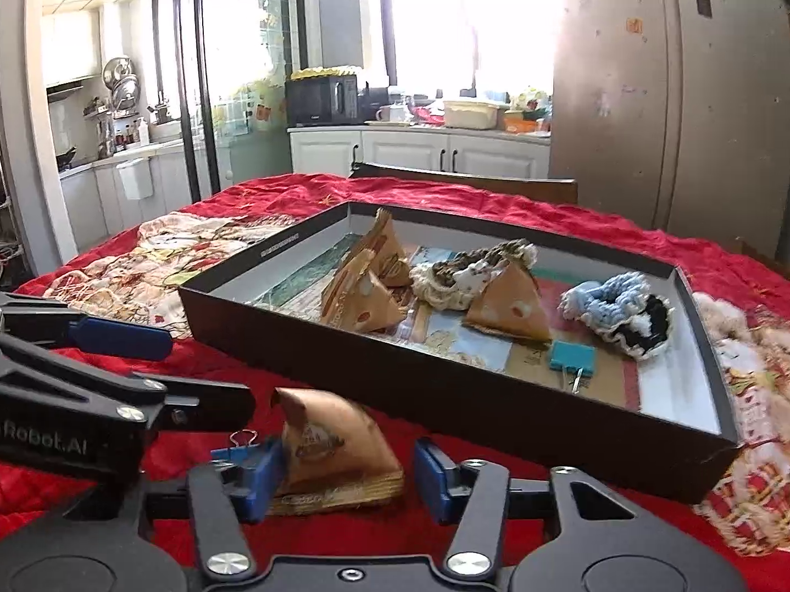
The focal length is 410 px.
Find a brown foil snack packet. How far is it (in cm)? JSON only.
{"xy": [341, 461], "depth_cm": 13.4}
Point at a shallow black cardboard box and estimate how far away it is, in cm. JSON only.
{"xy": [549, 426], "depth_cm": 15.2}
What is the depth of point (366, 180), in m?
0.61
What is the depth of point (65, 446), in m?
0.08
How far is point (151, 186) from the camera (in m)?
2.54
